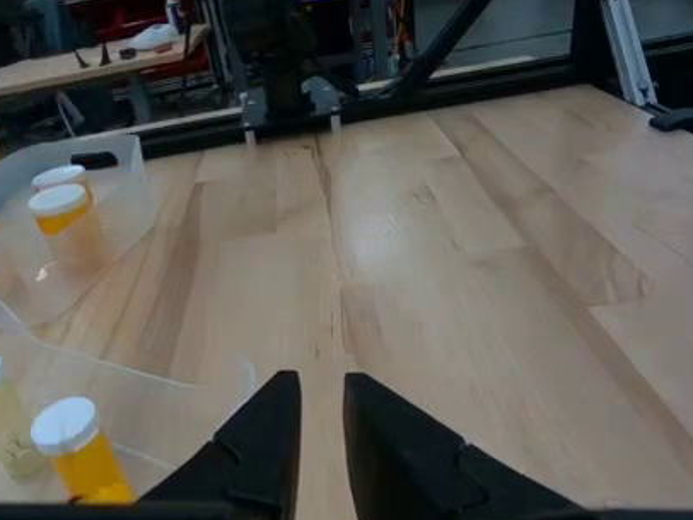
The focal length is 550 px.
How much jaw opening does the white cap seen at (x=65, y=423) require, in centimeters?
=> 2.7 centimeters
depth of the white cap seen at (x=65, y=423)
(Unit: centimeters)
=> 22.0 centimeters
